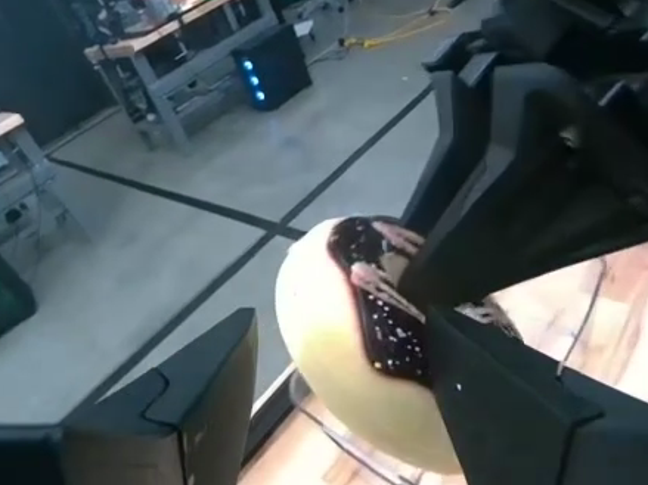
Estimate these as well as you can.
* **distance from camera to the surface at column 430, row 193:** 0.6 ft.
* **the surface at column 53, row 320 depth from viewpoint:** 7.7 ft.
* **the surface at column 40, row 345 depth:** 7.3 ft.
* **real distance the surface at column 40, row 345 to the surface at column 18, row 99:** 9.2 ft.
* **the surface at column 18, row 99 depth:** 13.1 ft.
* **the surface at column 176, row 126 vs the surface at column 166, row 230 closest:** The surface at column 166, row 230.
